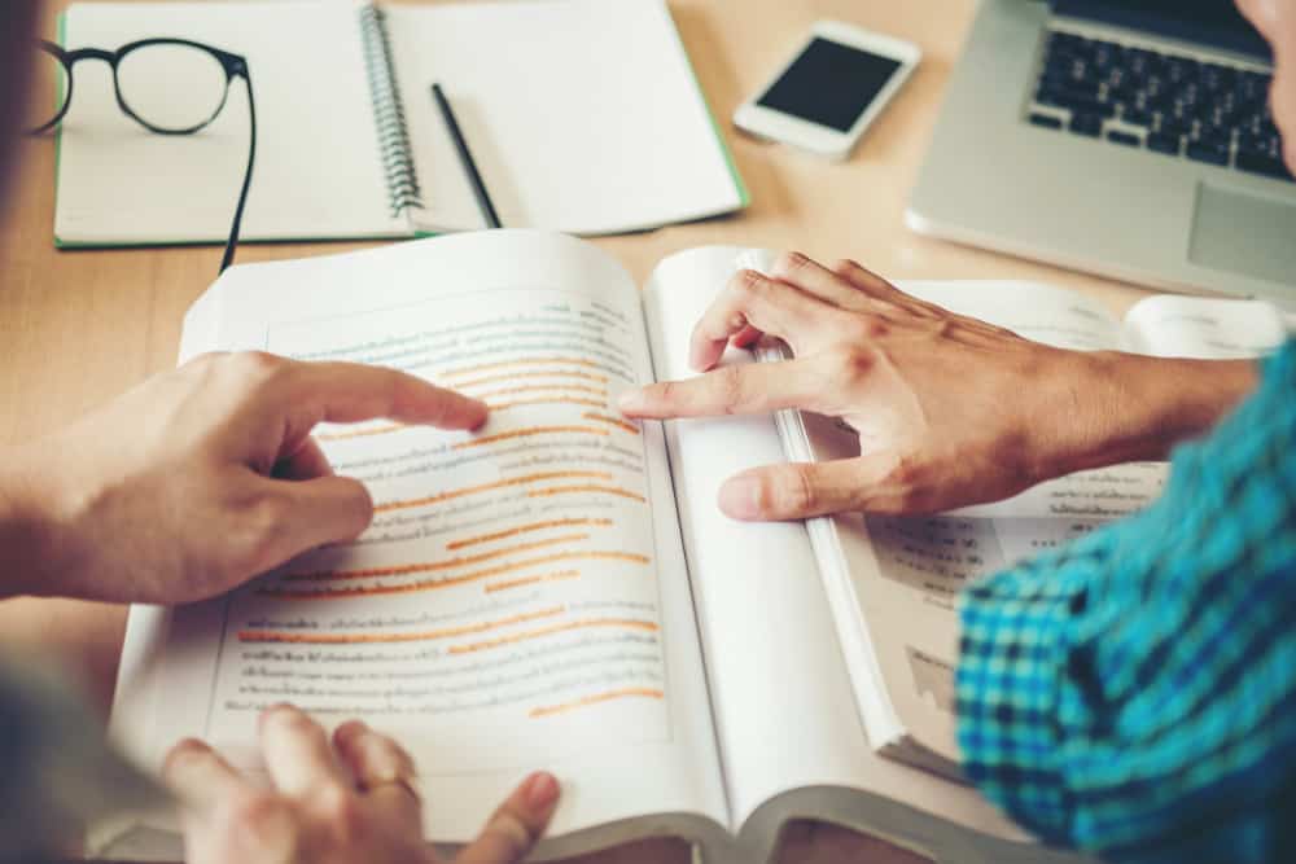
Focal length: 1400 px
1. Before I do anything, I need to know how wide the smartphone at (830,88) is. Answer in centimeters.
6.6
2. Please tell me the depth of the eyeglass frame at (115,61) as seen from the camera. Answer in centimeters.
75.6
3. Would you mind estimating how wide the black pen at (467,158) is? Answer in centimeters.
0.7
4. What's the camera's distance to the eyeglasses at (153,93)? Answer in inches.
30.4
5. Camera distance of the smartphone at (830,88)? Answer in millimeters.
819
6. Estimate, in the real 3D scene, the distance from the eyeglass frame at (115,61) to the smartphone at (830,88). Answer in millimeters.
399
